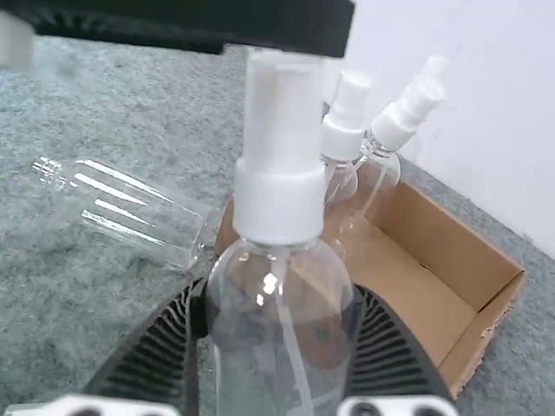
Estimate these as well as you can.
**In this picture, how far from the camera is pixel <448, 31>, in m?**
0.433 m

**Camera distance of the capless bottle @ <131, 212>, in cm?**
28.6 cm

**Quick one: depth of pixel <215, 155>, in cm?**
37.4 cm

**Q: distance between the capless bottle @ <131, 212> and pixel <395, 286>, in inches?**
8.5 in

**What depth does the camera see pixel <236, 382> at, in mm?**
113 mm

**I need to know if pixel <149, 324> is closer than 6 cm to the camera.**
no

